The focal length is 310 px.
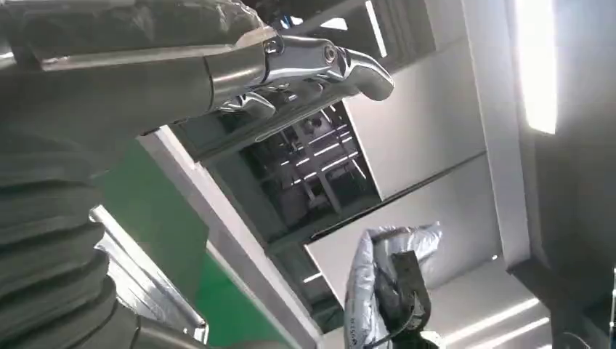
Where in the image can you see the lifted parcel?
(378, 284)

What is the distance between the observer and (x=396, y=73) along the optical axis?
2.323 m
